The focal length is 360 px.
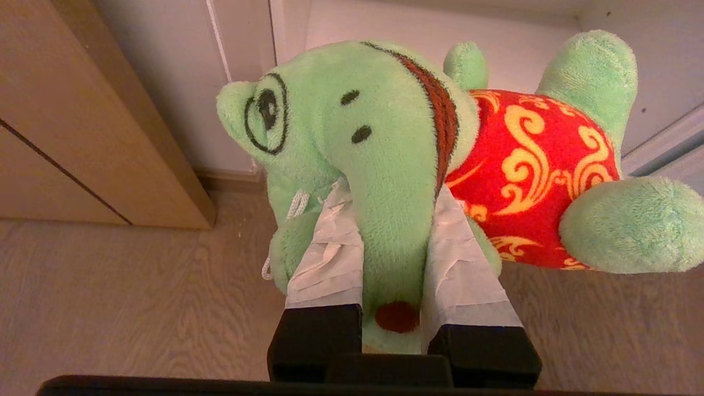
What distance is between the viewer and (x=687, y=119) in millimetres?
622

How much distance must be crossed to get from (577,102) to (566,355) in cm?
72.2

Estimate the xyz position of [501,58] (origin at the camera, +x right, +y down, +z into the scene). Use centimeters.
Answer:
(37.8, -36.5, 89.9)

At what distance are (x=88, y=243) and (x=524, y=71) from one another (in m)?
1.042

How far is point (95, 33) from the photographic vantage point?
0.315m

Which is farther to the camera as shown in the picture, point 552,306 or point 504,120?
point 552,306

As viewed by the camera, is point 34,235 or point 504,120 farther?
point 34,235

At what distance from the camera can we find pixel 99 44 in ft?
1.055

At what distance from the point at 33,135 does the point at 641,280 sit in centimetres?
109.6

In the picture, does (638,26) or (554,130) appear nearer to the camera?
(554,130)

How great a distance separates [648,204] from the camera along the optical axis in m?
0.105

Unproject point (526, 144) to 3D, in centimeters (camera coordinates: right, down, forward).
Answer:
(6.1, -2.0, 12.6)

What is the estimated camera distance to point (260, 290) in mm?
674

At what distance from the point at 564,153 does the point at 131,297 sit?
0.730m

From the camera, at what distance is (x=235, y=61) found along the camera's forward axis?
464 millimetres

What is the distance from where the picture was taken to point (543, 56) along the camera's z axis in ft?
3.023

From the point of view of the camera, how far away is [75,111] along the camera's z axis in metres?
0.378
